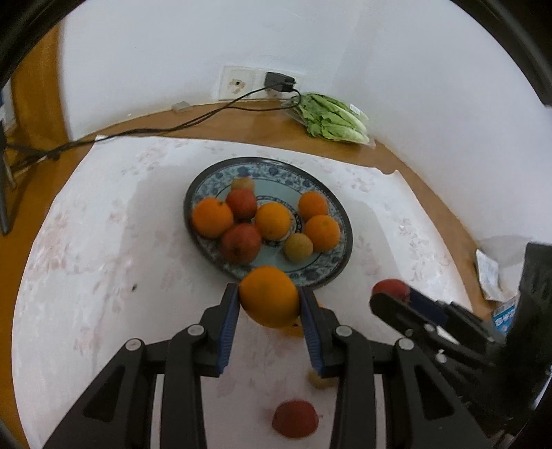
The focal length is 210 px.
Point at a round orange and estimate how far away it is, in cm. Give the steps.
Location: (211, 216)
Edge pixels: (198, 202), (224, 232)
Size in pixels = √((224 - 198)² + (232 - 202)²) = 40 px
Actual size ≈ 3.2 cm
Depth = focal length × actual size / size in pixels = 210 × 3.2 / 40 = 16.8 cm
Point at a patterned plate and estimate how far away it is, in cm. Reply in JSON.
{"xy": [278, 181], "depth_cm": 25.8}
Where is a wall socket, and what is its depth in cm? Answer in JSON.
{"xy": [238, 80], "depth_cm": 38.7}
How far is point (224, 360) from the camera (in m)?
0.073
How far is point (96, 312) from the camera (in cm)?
11.9
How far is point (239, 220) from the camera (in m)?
0.191
